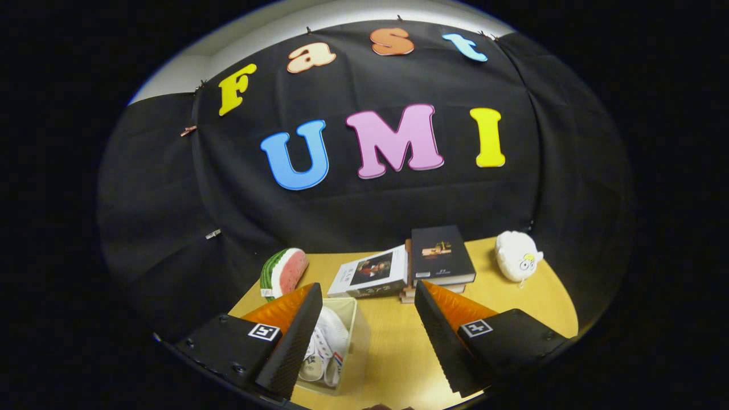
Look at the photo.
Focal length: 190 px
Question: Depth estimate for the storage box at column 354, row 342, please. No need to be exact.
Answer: ~26 centimeters

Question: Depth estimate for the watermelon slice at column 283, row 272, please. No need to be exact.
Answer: ~57 centimeters

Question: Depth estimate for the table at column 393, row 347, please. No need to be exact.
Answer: ~34 centimeters

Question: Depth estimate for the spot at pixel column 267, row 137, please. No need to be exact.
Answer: ~74 centimeters

